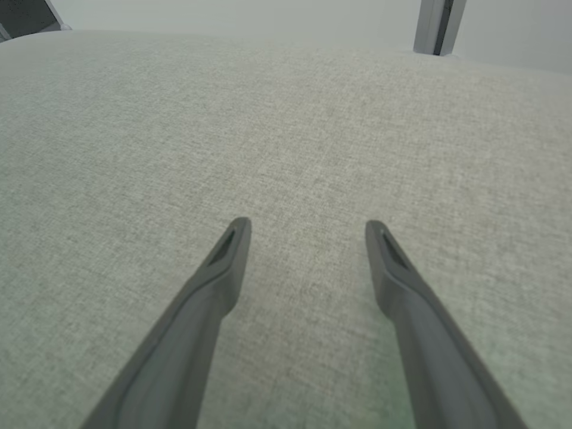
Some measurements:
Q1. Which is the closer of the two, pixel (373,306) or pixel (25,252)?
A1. pixel (373,306)

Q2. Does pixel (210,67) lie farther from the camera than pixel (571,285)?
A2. yes

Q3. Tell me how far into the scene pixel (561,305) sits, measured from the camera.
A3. 0.088 metres

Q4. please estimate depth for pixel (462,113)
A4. 0.162 metres

